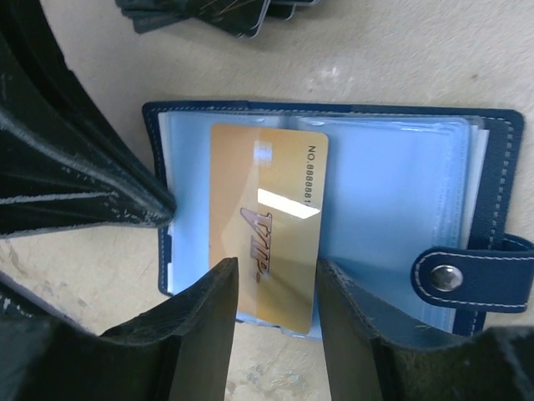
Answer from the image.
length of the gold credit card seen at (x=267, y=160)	8.5 centimeters
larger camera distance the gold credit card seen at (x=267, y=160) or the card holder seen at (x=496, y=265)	the gold credit card
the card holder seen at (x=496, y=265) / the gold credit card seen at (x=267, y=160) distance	9.2 centimeters
